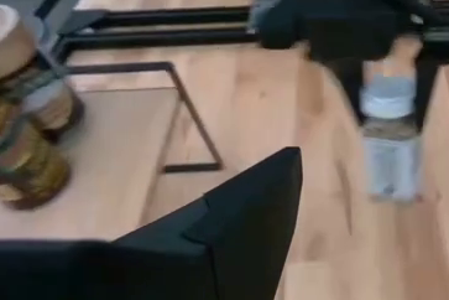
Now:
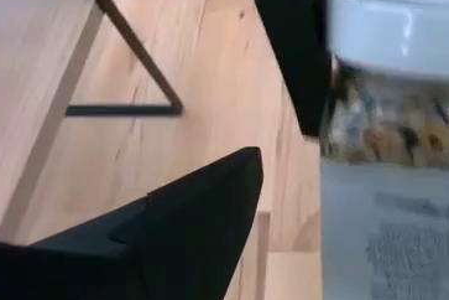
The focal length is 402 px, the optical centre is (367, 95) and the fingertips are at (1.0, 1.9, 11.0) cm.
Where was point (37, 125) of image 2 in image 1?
[148, 179]
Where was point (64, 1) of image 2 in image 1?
[162, 95]
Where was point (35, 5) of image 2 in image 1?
[143, 99]
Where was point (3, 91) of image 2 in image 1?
[130, 154]
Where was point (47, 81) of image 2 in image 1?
[154, 149]
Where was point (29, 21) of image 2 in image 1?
[139, 110]
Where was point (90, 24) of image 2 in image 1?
[176, 109]
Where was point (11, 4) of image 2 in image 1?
[130, 100]
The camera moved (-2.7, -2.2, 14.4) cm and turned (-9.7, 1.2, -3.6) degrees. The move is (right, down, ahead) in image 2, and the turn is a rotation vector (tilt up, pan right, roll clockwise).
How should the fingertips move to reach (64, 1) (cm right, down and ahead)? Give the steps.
Same point in image 1: (162, 95)
Lens distortion: small
Without the rotation = (162, 95) rotated by (9.7, -1.2, 3.6) degrees = (150, 12)
Disparity in x = 150 - 64 = 86 px
Pixels from centre = 150 - 367 = -217 px
Depth = (focal length * move right - pixels from centre * move ahead) / disparity = (402 * (-2.7) - (-217) * 14.4) / 86 = (-1085.4 - (-3124.8)) / 86 = 2039.4 / 86 = 23.7 cm
Right of the camera: about -18.1 cm
Down from the camera: about -5.6 cm
From the fingertips = (right, down, depth) - fingertips = (-18.1, -5.6, 23.7) - (1.0, 1.9, 11.0) = (-19.1, -7.5, 12.7) cm
If I closed now, would that point be between the fingertips? no
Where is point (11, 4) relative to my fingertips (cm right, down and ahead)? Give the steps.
Same point in image 1: (130, 100)
Lens distortion: small
Without the rotation = (130, 100) rotated by (9.7, -1.2, 3.6) degrees = (117, 15)
Disparity in x = 117 - 11 = 106 px
Pixels from centre = 117 - 367 = -250 px
Depth = (focal length * move right - pixels from centre * move ahead) / disparity = (402 * (-2.7) - (-250) * 14.4) / 106 = (-1085.4 - (-3600)) / 106 = 2514.6 / 106 = 23.7 cm
Right of the camera: about -21.3 cm
Down from the camera: about -5.5 cm
From the fingertips = (right, down, depth) - fingertips = (-21.3, -5.5, 23.7) - (1.0, 1.9, 11.0) = (-22.3, -7.4, 12.7) cm
If I closed now, would that point be between the fingertips? no
